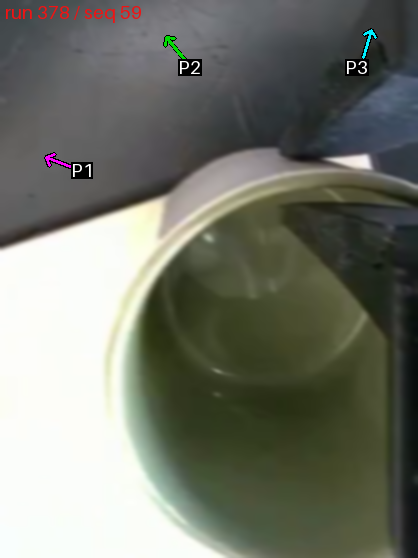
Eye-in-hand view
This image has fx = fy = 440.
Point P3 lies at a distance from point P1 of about 175 millimetres.
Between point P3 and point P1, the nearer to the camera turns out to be point P3.
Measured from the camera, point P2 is 185 millimetres away.
